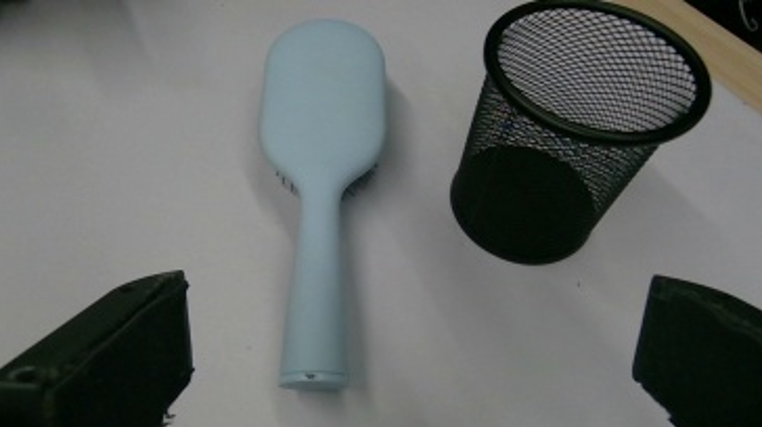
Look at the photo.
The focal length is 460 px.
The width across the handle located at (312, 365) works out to 2.3 centimeters.
